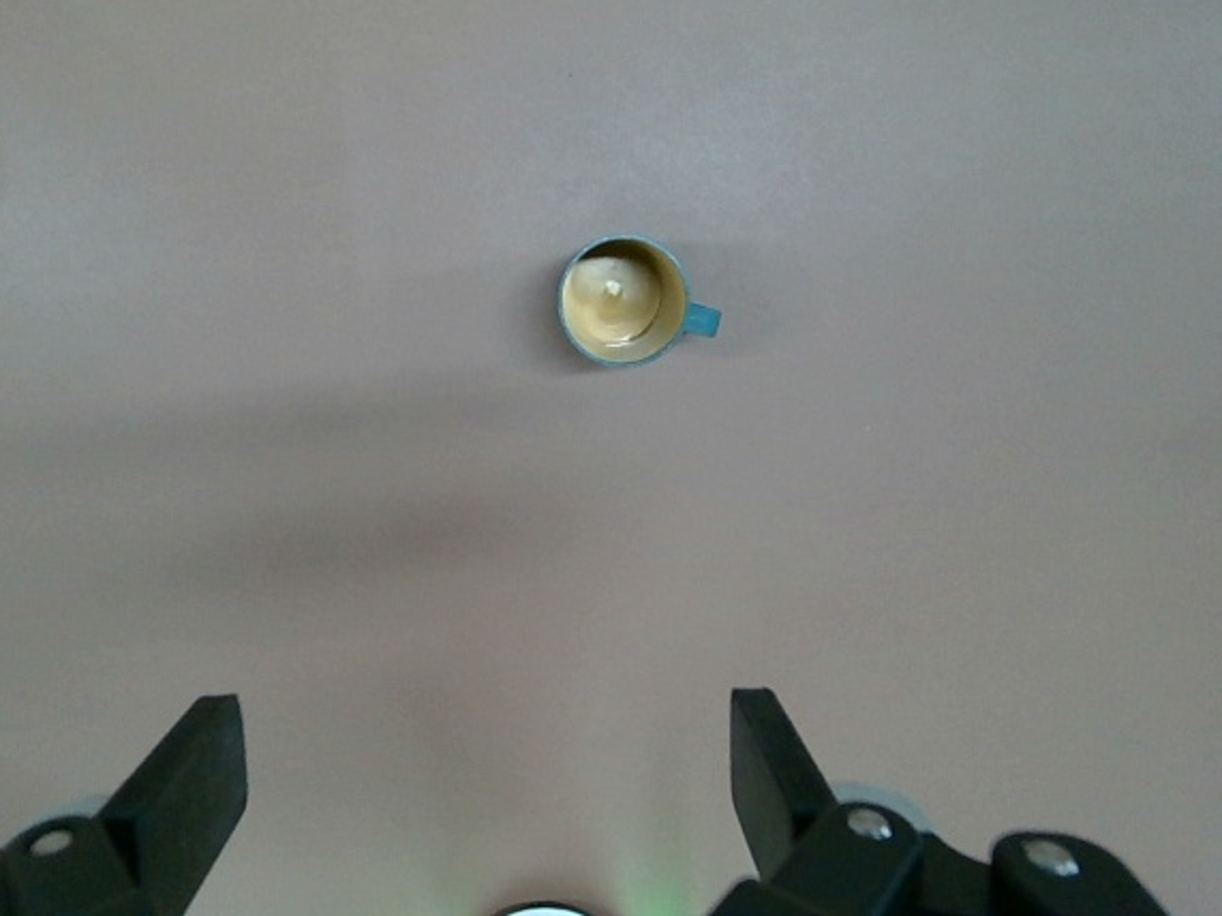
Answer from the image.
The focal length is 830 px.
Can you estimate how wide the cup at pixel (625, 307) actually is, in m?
0.092 metres.
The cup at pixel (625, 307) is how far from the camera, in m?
0.606 metres.
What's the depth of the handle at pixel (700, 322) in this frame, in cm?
58.1 centimetres.
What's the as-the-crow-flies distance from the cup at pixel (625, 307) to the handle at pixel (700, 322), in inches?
2.3 inches.
